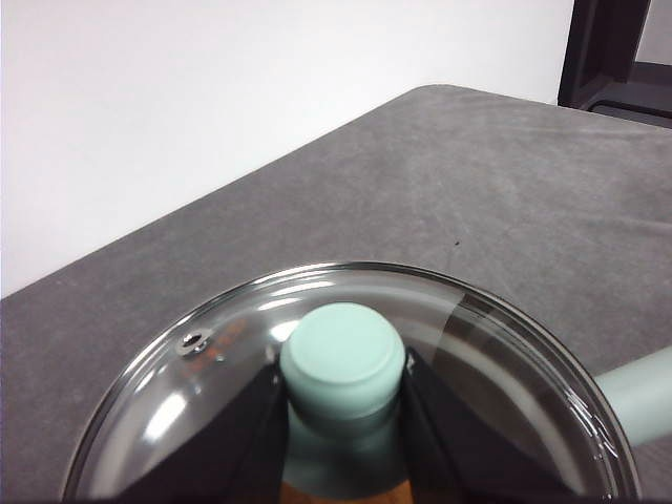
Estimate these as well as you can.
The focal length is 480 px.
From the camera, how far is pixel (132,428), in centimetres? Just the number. 15.6
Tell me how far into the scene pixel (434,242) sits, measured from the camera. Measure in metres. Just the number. 0.463
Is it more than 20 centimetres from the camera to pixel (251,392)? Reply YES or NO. NO
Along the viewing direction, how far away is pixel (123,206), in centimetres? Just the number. 50.1
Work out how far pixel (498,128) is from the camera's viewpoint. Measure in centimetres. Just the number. 65.1
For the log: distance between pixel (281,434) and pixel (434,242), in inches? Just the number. 15.0
